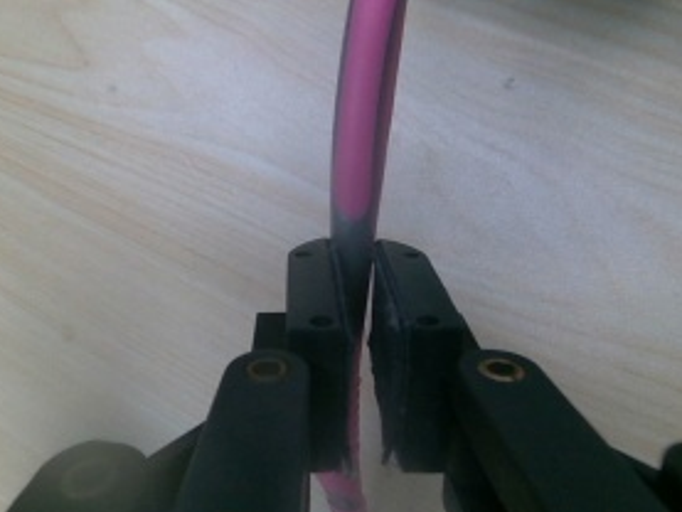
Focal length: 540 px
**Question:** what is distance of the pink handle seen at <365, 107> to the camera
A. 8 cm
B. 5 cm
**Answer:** A

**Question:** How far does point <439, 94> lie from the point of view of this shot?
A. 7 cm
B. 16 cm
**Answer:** B

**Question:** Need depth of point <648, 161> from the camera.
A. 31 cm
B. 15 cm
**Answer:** B

